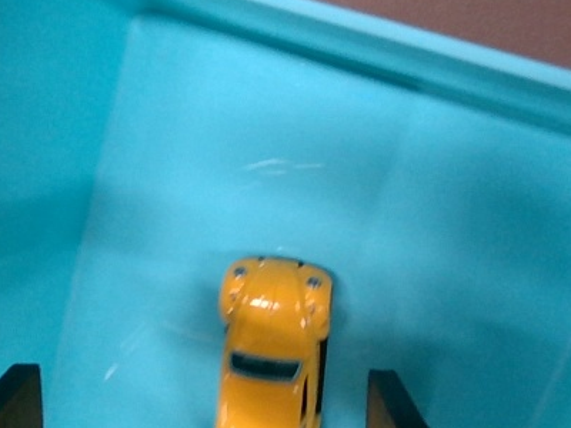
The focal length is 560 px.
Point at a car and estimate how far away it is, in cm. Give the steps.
Pixel: (274, 300)
Edges: (221, 368), (322, 375)
Size in the image = √((322 − 221)² + (375 − 368)²) = 101 px
Actual size ≈ 4.4 cm
Distance = focal length × actual size / size in the image = 560 × 4.4 / 101 = 24.4 cm
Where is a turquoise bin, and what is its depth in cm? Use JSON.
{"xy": [144, 121], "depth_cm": 25.3}
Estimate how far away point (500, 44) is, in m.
0.215
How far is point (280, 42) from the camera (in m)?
0.232
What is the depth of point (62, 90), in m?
0.209
